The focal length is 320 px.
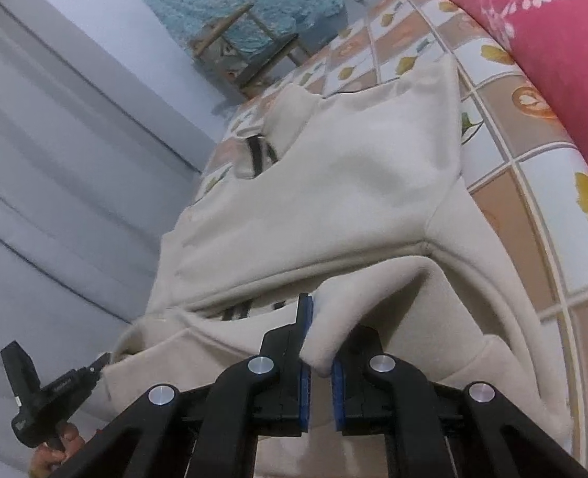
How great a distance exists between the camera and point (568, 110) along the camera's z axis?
0.141 meters

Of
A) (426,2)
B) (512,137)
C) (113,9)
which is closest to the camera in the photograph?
(512,137)

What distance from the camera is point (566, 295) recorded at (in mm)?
106

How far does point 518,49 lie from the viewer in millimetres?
198

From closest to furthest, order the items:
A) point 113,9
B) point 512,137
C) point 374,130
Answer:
point 512,137
point 374,130
point 113,9

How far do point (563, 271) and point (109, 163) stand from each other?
1.871 metres

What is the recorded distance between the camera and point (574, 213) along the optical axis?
118 mm

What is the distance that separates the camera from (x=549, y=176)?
0.138 meters

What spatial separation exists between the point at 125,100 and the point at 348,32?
1669mm

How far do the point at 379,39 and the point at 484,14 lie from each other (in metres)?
0.214

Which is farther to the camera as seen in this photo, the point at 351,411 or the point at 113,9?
the point at 113,9

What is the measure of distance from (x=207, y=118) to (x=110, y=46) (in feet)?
2.654

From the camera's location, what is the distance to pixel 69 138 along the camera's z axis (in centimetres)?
136.2

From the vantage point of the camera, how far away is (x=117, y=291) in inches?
54.08

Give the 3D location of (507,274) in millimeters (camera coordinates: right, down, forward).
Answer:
(97, 17, 124)

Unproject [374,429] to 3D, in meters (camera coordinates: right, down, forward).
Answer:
(0.019, 0.047, 0.067)

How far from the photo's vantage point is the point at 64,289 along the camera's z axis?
3.882 ft

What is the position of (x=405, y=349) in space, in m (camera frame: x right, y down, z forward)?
(0.040, 0.041, 0.108)

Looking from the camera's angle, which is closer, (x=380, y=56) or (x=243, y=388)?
(x=243, y=388)

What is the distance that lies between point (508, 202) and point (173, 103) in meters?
1.947

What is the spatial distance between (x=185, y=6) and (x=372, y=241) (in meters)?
2.271

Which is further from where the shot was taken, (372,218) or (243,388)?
(372,218)

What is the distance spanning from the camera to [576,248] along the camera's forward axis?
110mm
